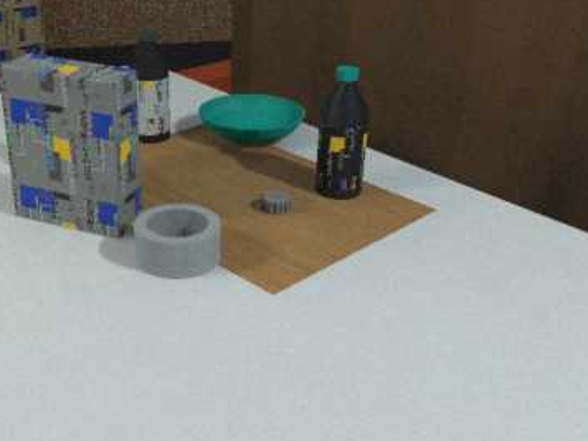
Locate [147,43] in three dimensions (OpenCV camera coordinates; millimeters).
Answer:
(-230, -277, 1301)

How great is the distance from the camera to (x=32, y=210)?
109.1cm

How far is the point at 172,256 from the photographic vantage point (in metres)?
0.968

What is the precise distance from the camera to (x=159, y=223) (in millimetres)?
1038

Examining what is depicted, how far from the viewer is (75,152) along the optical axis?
1.026m

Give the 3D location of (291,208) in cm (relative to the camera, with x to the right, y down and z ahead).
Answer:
(-0.4, -1.6, 116.2)

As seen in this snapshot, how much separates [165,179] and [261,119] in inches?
11.02

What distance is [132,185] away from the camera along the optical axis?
1.070 meters

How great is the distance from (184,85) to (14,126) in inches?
24.74

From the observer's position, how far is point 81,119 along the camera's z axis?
1.002 m

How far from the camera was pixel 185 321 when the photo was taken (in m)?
0.905

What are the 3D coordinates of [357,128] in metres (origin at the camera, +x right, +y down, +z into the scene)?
(0.086, -0.127, 1.154)

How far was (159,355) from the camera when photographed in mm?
847

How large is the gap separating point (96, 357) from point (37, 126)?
34.3 centimetres

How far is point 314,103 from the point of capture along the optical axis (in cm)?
180.4

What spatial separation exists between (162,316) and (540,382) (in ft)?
1.313
